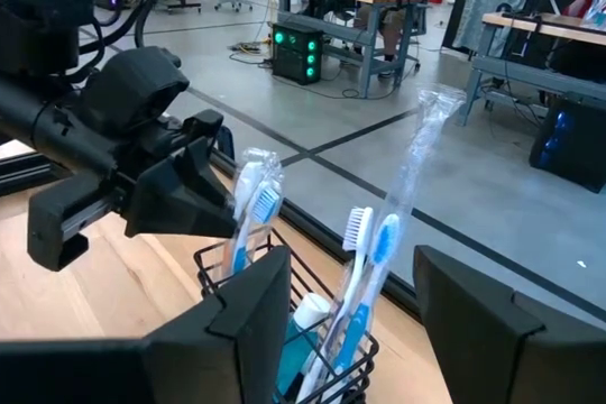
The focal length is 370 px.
Measure the sideways offset of the toothbrush at (358, 230) from the jaws.
-> right: 1.3 centimeters
please estimate depth for the toothbrush at (358, 230)
(a) 24.5 centimeters (b) 12.2 centimeters (c) 8.6 centimeters (d) 17.3 centimeters
-> a
